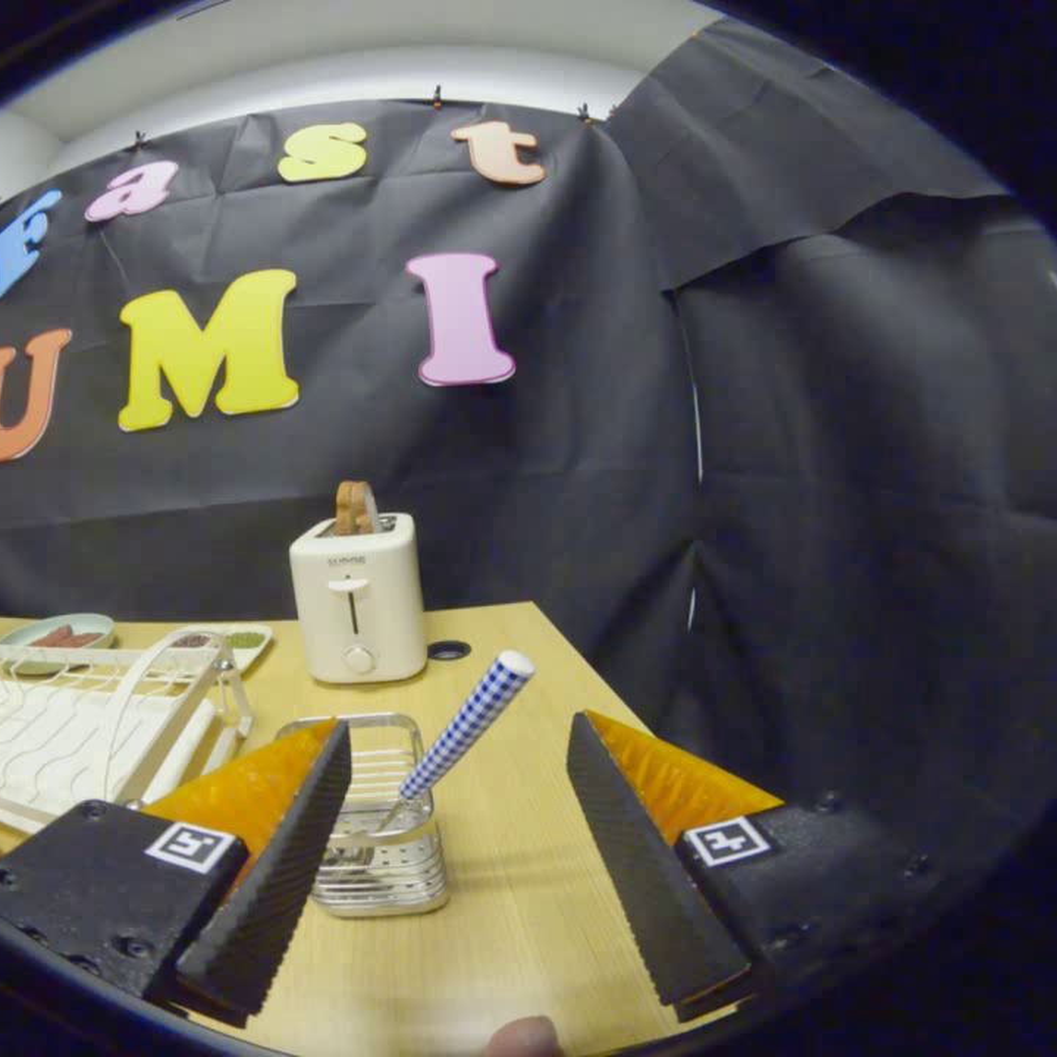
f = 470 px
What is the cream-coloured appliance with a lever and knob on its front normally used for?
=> Toasting bread
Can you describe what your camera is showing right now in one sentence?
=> My open gripper is over a wooden table with a cream toaster, a dish rack and a metal basket holding a utensil with a blue checked handle, in front of a black cloth with colourful letters.
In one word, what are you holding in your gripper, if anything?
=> Nothing
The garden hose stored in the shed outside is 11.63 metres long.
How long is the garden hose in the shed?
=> 11.63 metres
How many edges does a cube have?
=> Twelve edges
Let me know whether the toaster located at (x=358, y=599) exceeds 0.05 m in width. Answer yes or no.
=> yes
